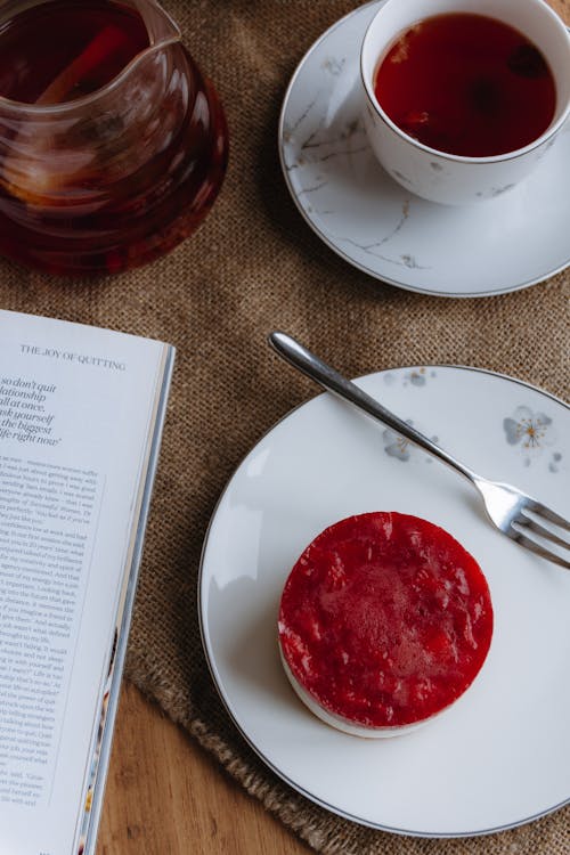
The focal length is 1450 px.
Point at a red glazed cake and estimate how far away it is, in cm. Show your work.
Position in the image: (383, 624)
Endpoints: (340, 729), (426, 521)
Apparent span = √((426 − 340)² + (729 − 521)²) = 225 px
True span ≈ 7.7 cm
Depth = focal length × true span ÷ apparent span = 1450 × 7.7 ÷ 225 = 49.6 cm
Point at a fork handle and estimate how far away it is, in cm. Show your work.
Position in the image: (358, 398)
Endpoints: (269, 336), (477, 480)
Apparent span = √((477 − 269)² + (480 − 336)²) = 253 px
True span ≈ 9.4 cm
Depth = focal length × true span ÷ apparent span = 1450 × 9.4 ÷ 253 = 53.9 cm
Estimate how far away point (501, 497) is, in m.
0.528
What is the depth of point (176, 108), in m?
0.528
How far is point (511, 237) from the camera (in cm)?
54.7
